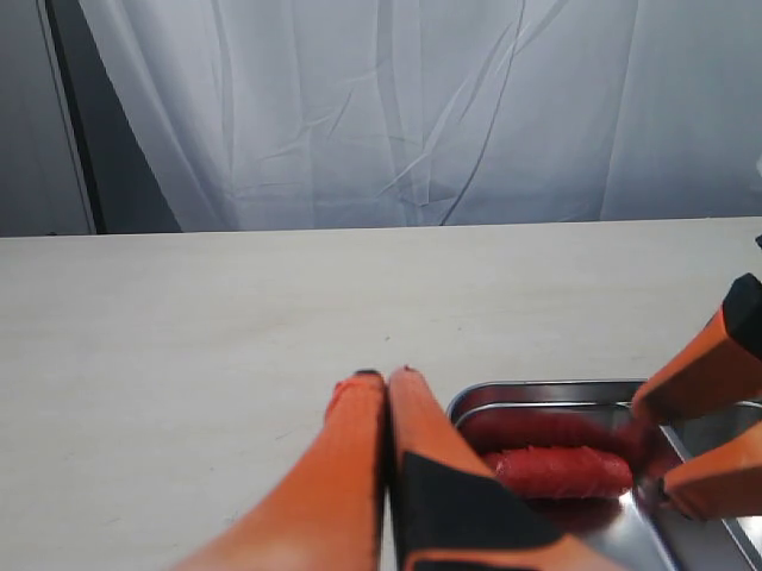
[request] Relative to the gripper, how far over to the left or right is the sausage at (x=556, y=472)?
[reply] From here, 96 millimetres to the right.
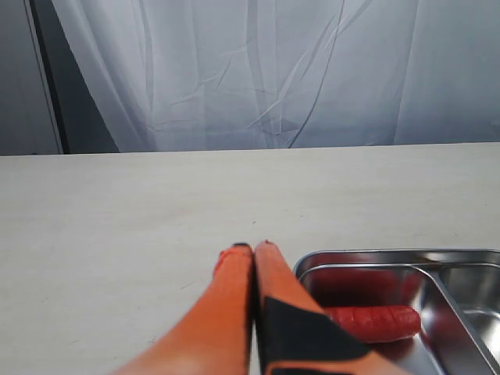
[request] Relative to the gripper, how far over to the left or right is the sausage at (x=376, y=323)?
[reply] From here, 103 millimetres to the right.
